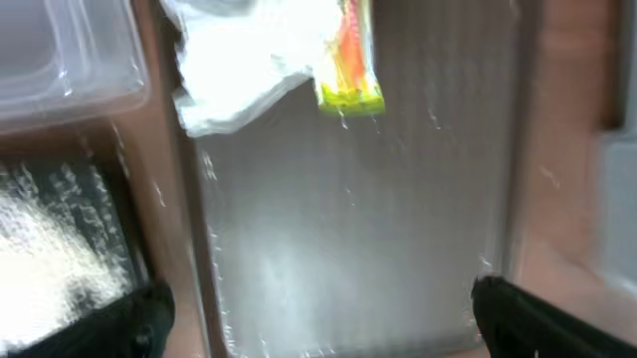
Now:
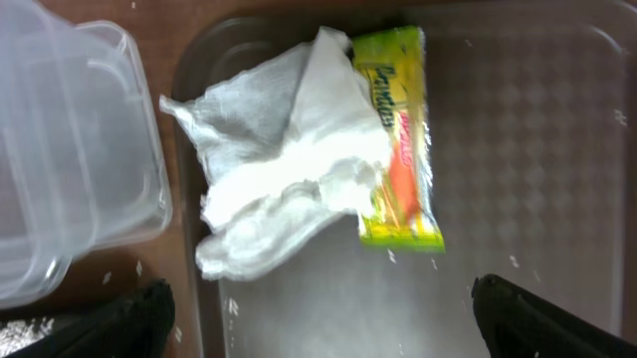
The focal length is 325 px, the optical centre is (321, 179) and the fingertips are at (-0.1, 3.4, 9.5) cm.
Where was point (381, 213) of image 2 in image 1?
[335, 80]
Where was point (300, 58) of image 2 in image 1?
out of view
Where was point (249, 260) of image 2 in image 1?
[229, 117]
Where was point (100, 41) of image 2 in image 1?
out of view
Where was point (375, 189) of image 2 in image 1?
[331, 56]
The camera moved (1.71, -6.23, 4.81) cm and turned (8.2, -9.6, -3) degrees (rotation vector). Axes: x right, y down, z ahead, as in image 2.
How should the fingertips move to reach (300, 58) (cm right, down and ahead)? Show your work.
Same point in image 1: out of view, so can't triangulate
Estimated depth ≈ 19.8 cm
Right of the camera = (x − centre x) × depth ÷ focal length = (300 − 321) × 19.8 ÷ 325 = -1.3 cm
Down from the camera = (y − centre y) × depth ÷ focal length = (58 − 179) × 19.8 ÷ 325 = -7.4 cm
From the fingertips = (right, down, depth) − fingertips = (-1.3, -7.4, 19.8) − (-0.1, 3.4, 9.5) = (-1.2, -10.8, 10.3) cm
If I closed now, would that point be between the fingertips? no
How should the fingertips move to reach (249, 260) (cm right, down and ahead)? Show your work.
Same point in image 1: (229, 117)
Lens distortion: small
With the camera's turn undone = (229, 117) rotated by (-8.2, 9.6, 3) degrees = (289, 162)
Shift in y = 162 − 260 = -98 px
Pixels from centre = 162 − 179 = -17 px
Depth = (focal length × move down − pixels from centre × move ahead) ÷ shift = (325 × (-6.23) − (-17) × 4.81) ÷ (-98) = (-2024.75 − (-81.77)) ÷ (-98) = -1942.98 ÷ (-98) = 19.8 cm
Right of the camera = (x − centre x) × depth ÷ focal length = (249 − 321) × 19.8 ÷ 325 = -4.4 cm
Down from the camera = (y − centre y) × depth ÷ focal length = (260 − 179) × 19.8 ÷ 325 = 4.9 cm
From the fingertips = (right, down, depth) − fingertips = (-4.4, 4.9, 19.8) − (-0.1, 3.4, 9.5) = (-4.3, 1.5, 10.3) cm
If I closed now, would that point be between the fingertips? no
